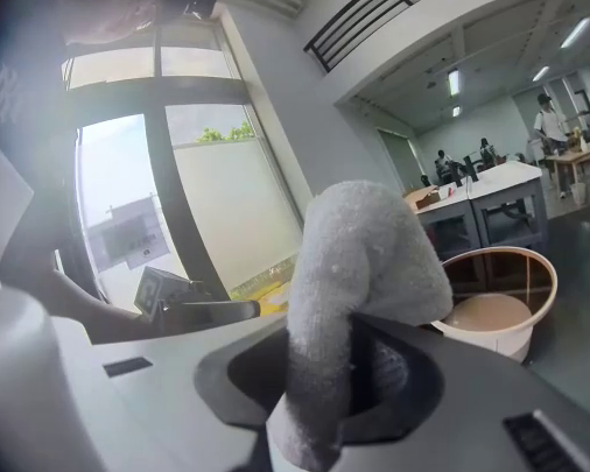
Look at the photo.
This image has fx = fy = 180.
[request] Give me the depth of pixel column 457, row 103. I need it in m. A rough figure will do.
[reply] 2.7 meters.
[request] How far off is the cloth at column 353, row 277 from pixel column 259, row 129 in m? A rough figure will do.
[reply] 2.0 meters.
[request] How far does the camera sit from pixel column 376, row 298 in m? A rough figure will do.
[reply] 0.1 meters.
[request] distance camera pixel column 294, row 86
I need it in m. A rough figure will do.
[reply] 1.7 meters.
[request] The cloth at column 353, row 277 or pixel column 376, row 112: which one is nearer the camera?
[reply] The cloth at column 353, row 277.
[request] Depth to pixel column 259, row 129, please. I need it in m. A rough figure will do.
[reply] 1.7 meters.
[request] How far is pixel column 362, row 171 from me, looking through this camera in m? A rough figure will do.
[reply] 2.1 meters.
